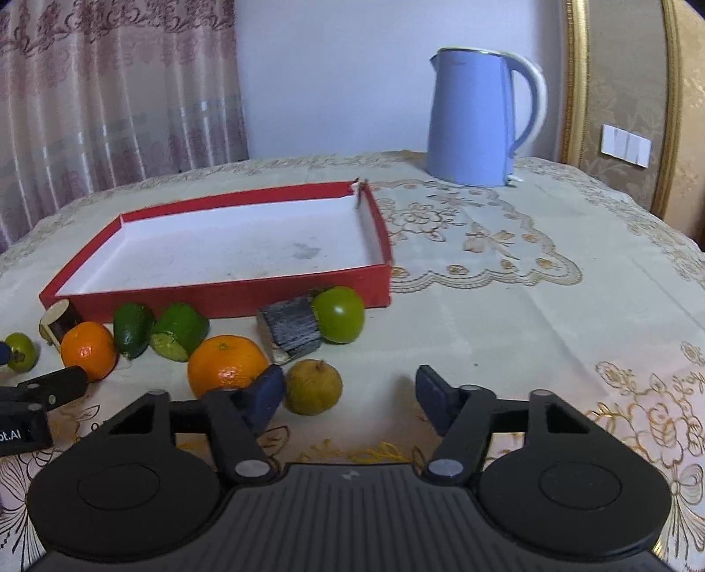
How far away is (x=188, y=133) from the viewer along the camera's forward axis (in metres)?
1.083

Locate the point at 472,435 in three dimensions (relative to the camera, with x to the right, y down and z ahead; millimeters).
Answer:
(28, 33, 67)

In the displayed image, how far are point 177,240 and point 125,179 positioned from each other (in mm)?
855

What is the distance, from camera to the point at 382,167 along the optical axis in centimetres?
57.0

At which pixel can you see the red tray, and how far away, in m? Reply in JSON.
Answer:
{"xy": [212, 295], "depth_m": 0.213}

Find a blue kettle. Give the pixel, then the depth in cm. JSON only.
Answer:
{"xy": [478, 119], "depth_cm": 43.3}

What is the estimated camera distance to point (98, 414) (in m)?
0.151

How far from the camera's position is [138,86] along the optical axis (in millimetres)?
767

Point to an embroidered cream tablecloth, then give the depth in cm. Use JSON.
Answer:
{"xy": [529, 308], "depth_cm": 22.9}

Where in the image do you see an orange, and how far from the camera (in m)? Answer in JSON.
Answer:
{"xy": [227, 363], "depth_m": 0.151}

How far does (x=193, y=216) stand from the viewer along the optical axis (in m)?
0.366

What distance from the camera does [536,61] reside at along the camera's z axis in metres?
0.722

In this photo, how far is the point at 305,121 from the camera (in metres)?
1.167

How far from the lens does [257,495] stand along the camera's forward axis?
0.158 ft

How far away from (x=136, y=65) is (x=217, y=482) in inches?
48.32

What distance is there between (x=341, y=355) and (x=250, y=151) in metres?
1.389

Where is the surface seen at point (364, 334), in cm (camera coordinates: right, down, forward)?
(1.0, 2.7, 21.5)

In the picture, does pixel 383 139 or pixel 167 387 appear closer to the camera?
pixel 167 387

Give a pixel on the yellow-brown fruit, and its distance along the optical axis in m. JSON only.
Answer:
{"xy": [314, 387], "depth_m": 0.150}

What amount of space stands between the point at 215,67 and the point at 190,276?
1269mm

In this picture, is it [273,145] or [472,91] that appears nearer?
[472,91]

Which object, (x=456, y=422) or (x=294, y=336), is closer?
(x=456, y=422)
